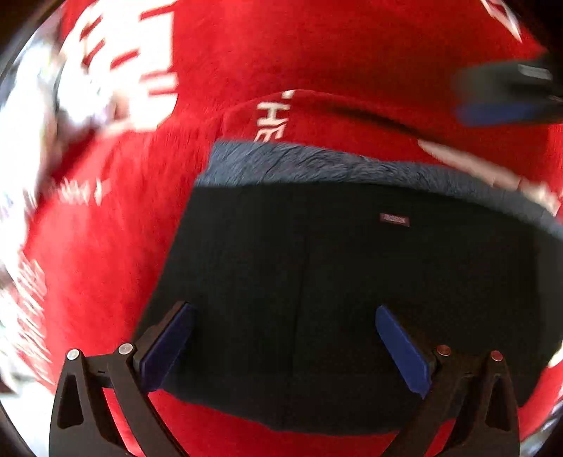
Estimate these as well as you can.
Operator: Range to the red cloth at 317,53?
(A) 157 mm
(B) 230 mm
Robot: A
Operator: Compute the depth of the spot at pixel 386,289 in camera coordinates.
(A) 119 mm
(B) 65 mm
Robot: A
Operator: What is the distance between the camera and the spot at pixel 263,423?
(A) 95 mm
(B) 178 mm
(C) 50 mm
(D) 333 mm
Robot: A
